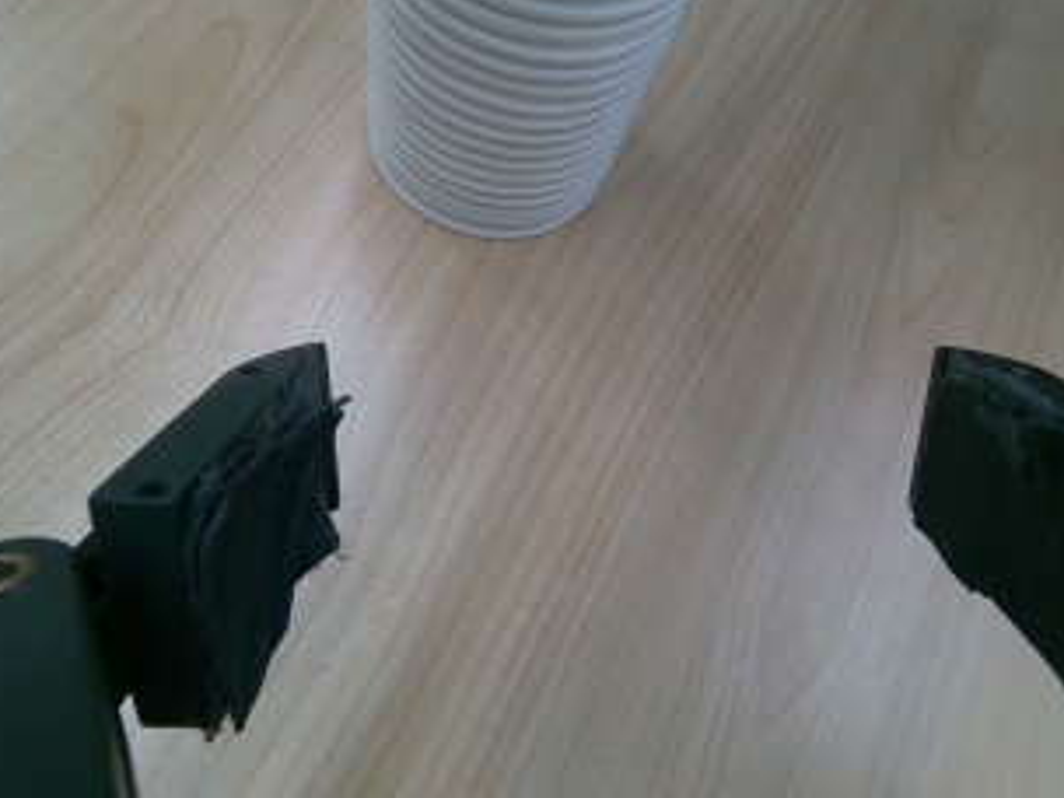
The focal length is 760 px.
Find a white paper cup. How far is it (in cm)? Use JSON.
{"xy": [516, 40], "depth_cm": 14.7}
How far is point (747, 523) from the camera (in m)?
0.201
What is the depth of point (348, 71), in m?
0.226
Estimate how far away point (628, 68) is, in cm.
16.3
